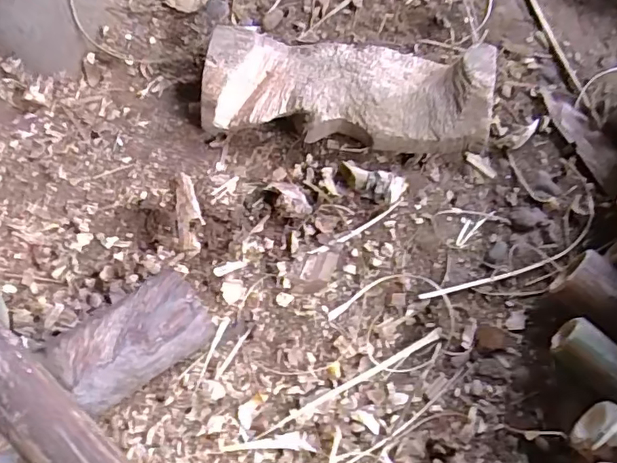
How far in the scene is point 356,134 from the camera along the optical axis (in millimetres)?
554

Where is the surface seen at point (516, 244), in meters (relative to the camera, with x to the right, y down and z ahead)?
(0.204, 0.013, 0.540)

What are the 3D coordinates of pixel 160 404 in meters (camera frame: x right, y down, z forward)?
(-0.126, 0.148, 0.453)

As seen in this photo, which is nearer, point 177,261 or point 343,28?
point 177,261

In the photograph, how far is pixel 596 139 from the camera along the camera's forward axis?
22.57 inches

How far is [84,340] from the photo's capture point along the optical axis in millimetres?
421

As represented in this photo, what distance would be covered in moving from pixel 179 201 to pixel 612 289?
39.8 cm

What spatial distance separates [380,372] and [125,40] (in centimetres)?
43.5

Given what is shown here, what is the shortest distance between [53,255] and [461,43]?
0.496 metres

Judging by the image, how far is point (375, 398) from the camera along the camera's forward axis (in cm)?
47.8

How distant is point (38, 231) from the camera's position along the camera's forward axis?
506mm

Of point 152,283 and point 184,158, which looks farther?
point 184,158

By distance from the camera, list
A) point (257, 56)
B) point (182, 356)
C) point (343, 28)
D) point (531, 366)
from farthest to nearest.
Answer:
point (343, 28), point (257, 56), point (531, 366), point (182, 356)

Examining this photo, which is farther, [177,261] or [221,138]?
[221,138]

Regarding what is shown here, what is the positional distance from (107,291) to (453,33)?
18.51 inches

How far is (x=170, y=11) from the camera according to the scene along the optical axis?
1.946ft

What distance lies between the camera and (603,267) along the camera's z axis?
478 millimetres

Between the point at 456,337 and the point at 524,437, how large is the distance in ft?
0.322

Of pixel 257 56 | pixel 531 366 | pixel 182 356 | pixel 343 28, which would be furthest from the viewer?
pixel 343 28

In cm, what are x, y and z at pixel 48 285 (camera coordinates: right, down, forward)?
(-24.1, 5.0, 48.7)

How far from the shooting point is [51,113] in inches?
21.72

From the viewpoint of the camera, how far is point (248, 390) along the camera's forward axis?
0.470 m

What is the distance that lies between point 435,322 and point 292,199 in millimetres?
180
